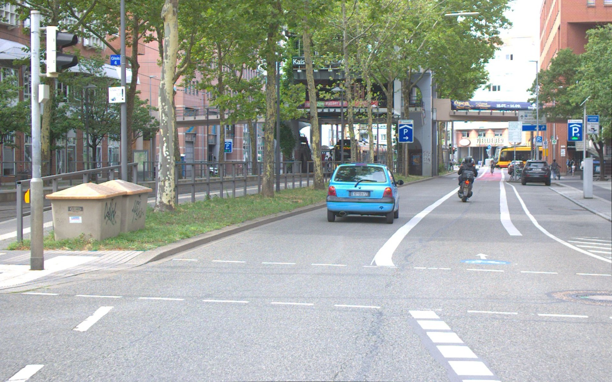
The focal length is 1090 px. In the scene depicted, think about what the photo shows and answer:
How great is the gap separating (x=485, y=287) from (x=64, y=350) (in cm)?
612

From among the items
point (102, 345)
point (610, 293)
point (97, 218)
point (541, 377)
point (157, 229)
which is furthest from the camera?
point (157, 229)

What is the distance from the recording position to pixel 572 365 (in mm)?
8309

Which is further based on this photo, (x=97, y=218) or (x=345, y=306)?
(x=97, y=218)

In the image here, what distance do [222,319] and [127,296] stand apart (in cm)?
195

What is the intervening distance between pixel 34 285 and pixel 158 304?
2.27 metres

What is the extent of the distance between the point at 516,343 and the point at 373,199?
15292 mm

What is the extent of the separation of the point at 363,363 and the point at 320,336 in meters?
1.10

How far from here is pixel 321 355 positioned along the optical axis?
8553 millimetres

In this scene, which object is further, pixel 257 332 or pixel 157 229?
pixel 157 229

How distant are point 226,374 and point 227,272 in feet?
21.3

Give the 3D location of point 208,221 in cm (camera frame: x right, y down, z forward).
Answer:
(-190, 69, 2182)

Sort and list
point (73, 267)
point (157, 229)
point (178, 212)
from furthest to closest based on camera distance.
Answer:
point (178, 212) → point (157, 229) → point (73, 267)

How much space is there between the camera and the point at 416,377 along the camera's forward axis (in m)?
7.76

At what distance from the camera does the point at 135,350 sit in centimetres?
860

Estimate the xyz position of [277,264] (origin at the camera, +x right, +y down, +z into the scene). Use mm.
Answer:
(-368, 1090, 15435)

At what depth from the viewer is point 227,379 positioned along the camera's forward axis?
7593mm

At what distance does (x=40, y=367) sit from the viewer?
797 centimetres

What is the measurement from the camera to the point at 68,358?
26.6 ft

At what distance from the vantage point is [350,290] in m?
12.7

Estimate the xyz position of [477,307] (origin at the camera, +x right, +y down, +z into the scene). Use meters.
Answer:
(1.80, 1.25, 11.39)

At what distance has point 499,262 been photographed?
1645 cm

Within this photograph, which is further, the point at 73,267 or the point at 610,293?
the point at 73,267
